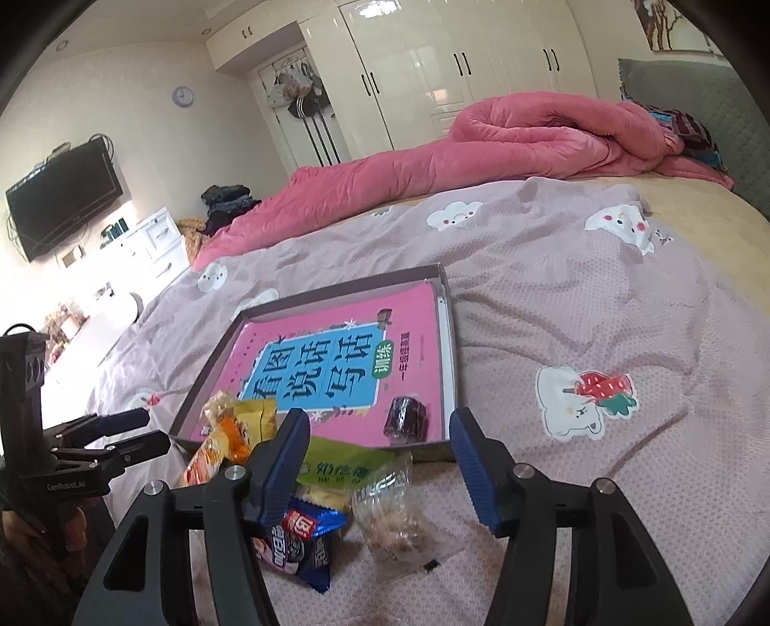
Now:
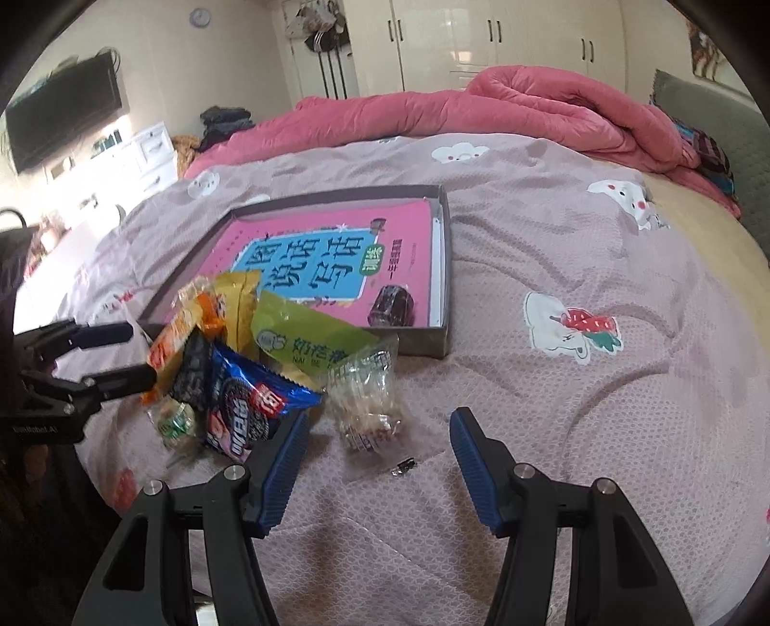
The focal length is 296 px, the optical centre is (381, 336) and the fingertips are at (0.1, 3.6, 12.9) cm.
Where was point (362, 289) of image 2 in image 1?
[377, 394]
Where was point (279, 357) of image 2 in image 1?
[305, 480]
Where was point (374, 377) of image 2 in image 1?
[392, 499]
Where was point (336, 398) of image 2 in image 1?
[360, 520]
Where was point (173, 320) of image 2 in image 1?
[203, 447]
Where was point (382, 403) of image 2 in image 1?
[401, 521]
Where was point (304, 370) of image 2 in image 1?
[330, 489]
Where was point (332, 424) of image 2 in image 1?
[362, 533]
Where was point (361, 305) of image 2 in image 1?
[377, 412]
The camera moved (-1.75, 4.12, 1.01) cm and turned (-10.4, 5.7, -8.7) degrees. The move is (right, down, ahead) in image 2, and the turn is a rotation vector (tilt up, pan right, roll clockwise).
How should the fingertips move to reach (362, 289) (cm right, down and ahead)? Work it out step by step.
In image 1: (377, 394)
Lens distortion: small
Without the rotation = (377, 394) rotated by (10.4, -5.7, 8.7) degrees = (343, 336)
Parallax in y = 336 - 289 = 47 px
Pixels from centre = 336 - 336 = 0 px
Depth = (focal length * move down - pixels from centre * move ahead) / parallax = (296 * 4.12 - 0 * 1.01) / 47 = (1219.52 - 0) / 47 = 1219.52 / 47 = 25.9 cm
Right of the camera = (x - centre x) * depth / focal length = (362 - 381) * 25.9 / 296 = -1.7 cm
Down from the camera = (y - centre y) * depth / focal length = (289 - 336) * 25.9 / 296 = -4.1 cm
Offset = (right, down, depth) - fingertips = (-1.7, -4.1, 25.9) - (0.1, 3.6, 12.9) = (-1.8, -7.7, 13.0) cm
Between the fingers? no
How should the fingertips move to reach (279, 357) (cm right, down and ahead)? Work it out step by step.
In image 1: (305, 480)
Lens distortion: too large to triangulate
Estimated depth ~ 17.7 cm
Right of the camera ~ -6.4 cm
Down from the camera ~ 1.3 cm
Offset = (right, down, depth) - fingertips = (-6.4, 1.3, 17.7) - (0.1, 3.6, 12.9) = (-6.5, -2.3, 4.8) cm
Between the fingers? no
